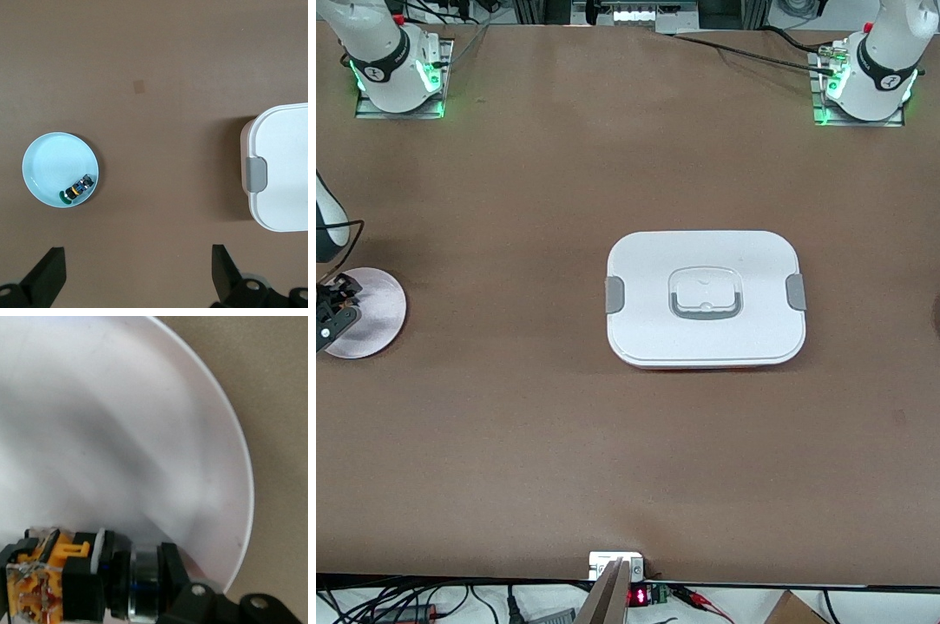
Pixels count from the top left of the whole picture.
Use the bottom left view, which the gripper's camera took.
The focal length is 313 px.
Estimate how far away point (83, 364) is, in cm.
12.3
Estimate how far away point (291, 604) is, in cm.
15.2
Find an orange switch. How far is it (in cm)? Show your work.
Pixel: (40, 591)
Edge pixels: (7, 567), (61, 588)
Span in the image = sqrt((61 - 7)**2 + (588 - 567)**2) = 58 px
Physical span ~ 2.4 cm
Distance from the camera = focal length * physical span / span in the image = 313 * 2.4 / 58 = 13.0 cm
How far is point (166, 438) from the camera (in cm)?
12.8
